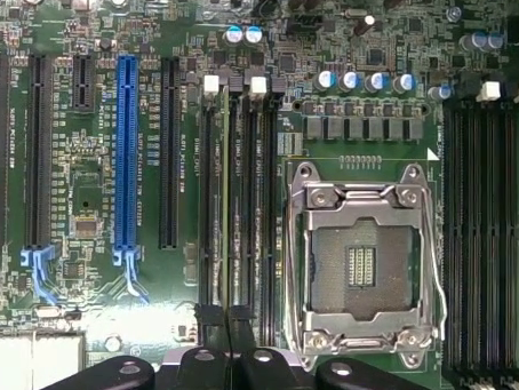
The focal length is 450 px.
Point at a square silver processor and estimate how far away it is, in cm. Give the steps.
Pixel: (359, 296)
Opposite edges: (364, 351), (367, 183)
Apparent span = √((367 − 364)² + (351 − 183)²) = 168 px
Physical span ≈ 8.3 cm
Distance from the camera = focal length × physical span / apparent span = 450 × 8.3 / 168 = 22.2 cm
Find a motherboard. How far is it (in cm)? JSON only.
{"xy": [284, 146], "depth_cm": 22.5}
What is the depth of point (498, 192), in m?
0.229
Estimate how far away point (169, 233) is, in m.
0.218
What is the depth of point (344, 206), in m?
0.220
